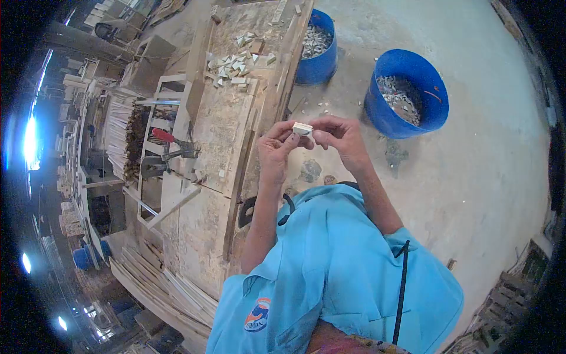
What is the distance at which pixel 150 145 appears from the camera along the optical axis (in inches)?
44.00

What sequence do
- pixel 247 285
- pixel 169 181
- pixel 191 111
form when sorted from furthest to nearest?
pixel 169 181 → pixel 191 111 → pixel 247 285

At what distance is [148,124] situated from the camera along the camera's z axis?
3.574 feet

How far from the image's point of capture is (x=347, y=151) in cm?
30.9

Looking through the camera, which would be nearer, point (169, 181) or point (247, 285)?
point (247, 285)

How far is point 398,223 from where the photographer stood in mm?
365

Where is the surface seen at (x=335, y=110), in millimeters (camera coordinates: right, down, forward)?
(402, -492, 1408)

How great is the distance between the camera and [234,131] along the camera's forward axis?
2.249 feet

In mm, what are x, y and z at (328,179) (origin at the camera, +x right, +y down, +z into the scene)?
(338, 81, 1454)

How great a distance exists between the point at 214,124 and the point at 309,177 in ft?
3.106

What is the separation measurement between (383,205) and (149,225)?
1.242 meters

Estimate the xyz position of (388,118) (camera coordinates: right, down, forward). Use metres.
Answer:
(0.865, -0.440, 1.323)

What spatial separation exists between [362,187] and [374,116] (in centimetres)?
124.1

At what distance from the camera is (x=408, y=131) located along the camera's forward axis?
1301 millimetres

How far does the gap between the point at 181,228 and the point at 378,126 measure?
1.598m

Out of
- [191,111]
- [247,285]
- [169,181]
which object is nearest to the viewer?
[247,285]

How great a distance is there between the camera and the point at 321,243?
0.975 feet

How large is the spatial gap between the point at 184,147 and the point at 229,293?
0.592 m

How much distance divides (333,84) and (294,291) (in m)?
1.624

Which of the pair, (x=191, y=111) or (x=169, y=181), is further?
(x=169, y=181)

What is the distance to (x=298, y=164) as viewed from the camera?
5.064ft

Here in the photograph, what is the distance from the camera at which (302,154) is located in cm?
159.8
